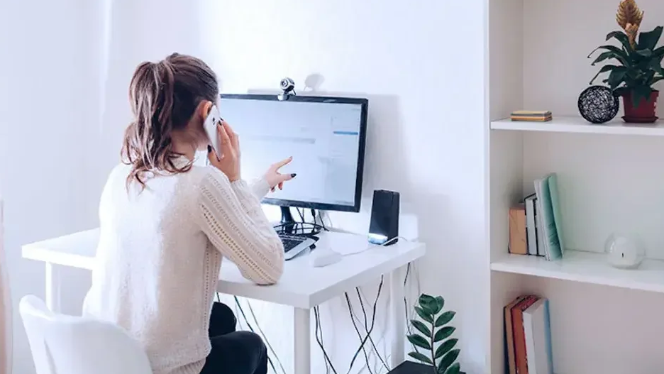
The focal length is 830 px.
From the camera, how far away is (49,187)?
306 cm

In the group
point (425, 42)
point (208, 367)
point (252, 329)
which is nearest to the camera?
point (208, 367)

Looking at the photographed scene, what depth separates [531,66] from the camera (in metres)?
2.30

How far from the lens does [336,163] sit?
2.53 metres

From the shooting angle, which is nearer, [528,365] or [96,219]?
[528,365]

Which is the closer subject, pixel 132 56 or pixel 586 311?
pixel 586 311

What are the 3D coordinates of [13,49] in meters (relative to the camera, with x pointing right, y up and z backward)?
(-1.09, 0.47, -2.87)

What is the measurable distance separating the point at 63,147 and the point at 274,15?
0.98 metres

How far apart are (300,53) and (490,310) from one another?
1.05 metres

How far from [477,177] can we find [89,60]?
1593mm

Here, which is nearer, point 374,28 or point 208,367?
point 208,367

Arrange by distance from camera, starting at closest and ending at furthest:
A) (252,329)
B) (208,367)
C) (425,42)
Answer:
1. (208,367)
2. (425,42)
3. (252,329)

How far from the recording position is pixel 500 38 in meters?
2.17

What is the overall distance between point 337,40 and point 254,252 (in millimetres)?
903

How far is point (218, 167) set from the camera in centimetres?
212

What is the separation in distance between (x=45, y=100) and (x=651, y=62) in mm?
2066

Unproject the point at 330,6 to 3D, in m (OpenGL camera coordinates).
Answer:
(-0.01, 0.57, -2.62)

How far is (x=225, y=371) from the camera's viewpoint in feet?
6.66

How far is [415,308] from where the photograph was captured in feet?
7.56

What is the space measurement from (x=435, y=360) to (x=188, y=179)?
3.43ft

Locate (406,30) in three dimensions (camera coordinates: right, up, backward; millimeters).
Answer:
(224, 466, -2487)

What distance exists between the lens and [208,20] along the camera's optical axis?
288cm

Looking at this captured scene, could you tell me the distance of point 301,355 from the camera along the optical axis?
2.07m
